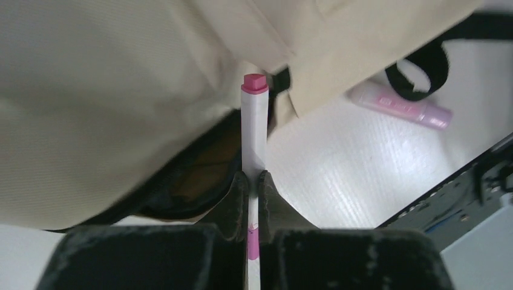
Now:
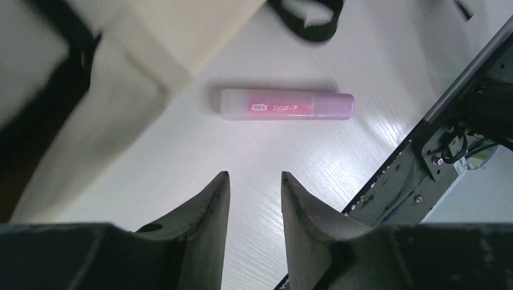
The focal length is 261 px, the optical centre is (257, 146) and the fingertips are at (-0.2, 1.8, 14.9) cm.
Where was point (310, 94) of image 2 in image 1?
[424, 102]
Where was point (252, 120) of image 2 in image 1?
[374, 111]
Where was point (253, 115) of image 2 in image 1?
[377, 106]
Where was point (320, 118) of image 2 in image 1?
[423, 123]
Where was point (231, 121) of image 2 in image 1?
[359, 107]
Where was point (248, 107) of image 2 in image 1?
[378, 99]
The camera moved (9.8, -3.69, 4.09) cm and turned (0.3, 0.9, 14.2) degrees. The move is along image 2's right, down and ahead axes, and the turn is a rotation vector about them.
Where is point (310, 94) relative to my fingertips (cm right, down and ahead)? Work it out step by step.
In image 1: (424, 102)
Lens distortion: small
Corrected for the turn = (424, 102) rotated by (-0.3, -0.9, -14.2) degrees = (403, 65)
Shift in x = 403 − 310 = 93 px
Pixels from centre = 403 − 257 = 146 px
Depth = (focal length × move right − pixels from centre × move ahead) ÷ shift = (261 × 9.8 − 146 × 4.09) ÷ 93 = (2557.8 − 597.14) ÷ 93 = 1960.66 ÷ 93 = 21.1 cm
Right of the camera = (x − centre x) × depth ÷ focal length = (310 − 257) × 21.1 ÷ 261 = 4.3 cm
Down from the camera = (y − centre y) × depth ÷ focal length = (94 − 146) × 21.1 ÷ 261 = -4.2 cm
From the fingertips = (right, down, depth) − fingertips = (4.3, -4.2, 21.1) − (-0.2, 1.8, 14.9) = (4.5, -6.0, 6.2) cm
Is that point where the fingertips would close? no
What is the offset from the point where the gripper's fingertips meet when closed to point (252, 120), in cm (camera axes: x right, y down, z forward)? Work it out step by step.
In image 1: (374, 111)
Lens distortion: small
Corrected for the turn = (374, 111) rotated by (-0.3, -0.9, -14.2) degrees = (357, 86)
Shift in x = 357 − 252 = 105 px
Pixels from centre = 357 − 257 = 100 px
Depth = (focal length × move right − pixels from centre × move ahead) ÷ shift = (261 × 9.8 − 100 × 4.09) ÷ 105 = (2557.8 − 409) ÷ 105 = 2148.8 ÷ 105 = 20.5 cm
Right of the camera = (x − centre x) × depth ÷ focal length = (252 − 257) × 20.5 ÷ 261 = -0.4 cm
Down from the camera = (y − centre y) × depth ÷ focal length = (120 − 146) × 20.5 ÷ 261 = -2.0 cm
From the fingertips = (right, down, depth) − fingertips = (-0.4, -2.0, 20.5) − (-0.2, 1.8, 14.9) = (-0.2, -3.8, 5.6) cm
Is that point where the fingertips would close? no
